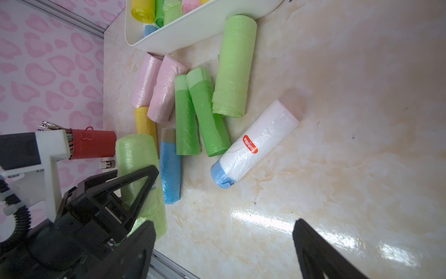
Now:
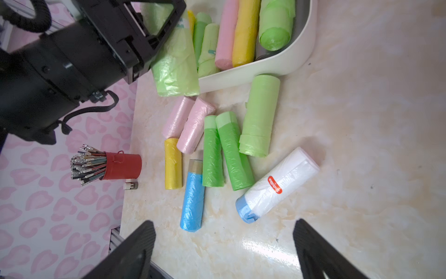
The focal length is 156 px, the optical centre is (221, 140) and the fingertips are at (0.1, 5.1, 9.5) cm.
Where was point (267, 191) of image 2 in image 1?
[242, 151]
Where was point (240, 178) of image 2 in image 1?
[214, 141]
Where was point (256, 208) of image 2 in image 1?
[231, 171]
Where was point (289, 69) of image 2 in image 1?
[266, 6]
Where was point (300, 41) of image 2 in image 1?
out of view
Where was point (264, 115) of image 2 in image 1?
[238, 66]
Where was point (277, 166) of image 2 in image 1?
[254, 123]
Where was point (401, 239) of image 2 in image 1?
[380, 188]
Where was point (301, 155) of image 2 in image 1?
[278, 108]
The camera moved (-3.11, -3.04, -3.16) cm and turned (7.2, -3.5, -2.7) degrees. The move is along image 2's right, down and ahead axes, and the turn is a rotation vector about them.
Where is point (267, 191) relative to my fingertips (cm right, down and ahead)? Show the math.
Same point in image 1: (242, 151)
Lens distortion: small, but non-square pixels can throw off triangulation
Depth by eye ≈ 24.9 cm
Right of the camera ≈ 7.4 cm
Down from the camera ≈ 7.6 cm
Offset = (right, down, depth) − fingertips = (7.4, 7.6, 24.9) − (0.1, 5.1, 9.5) = (7.3, 2.5, 15.4) cm
Between the fingers? no
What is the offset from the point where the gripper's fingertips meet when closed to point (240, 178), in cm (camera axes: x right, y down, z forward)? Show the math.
Same point in image 1: (214, 141)
Lens distortion: small
With the camera's turn undone = (214, 141) rotated by (-7.2, 3.5, 2.7) degrees = (223, 161)
Shift in x = 223 − 240 = -17 px
Pixels from centre = 223 − 221 = 2 px
Depth = (focal length × move right − pixels from centre × move ahead) / shift = (156 × (-3.11) − 2 × (-3.16)) / (-17) = (-485.16 − (-6.32)) / (-17) = -478.84 / (-17) = 28.2 cm
Right of the camera ≈ 3.6 cm
Down from the camera ≈ 6.4 cm
Offset = (right, down, depth) − fingertips = (3.6, 6.4, 28.2) − (0.1, 5.1, 9.5) = (3.5, 1.3, 18.7) cm
Between the fingers? no
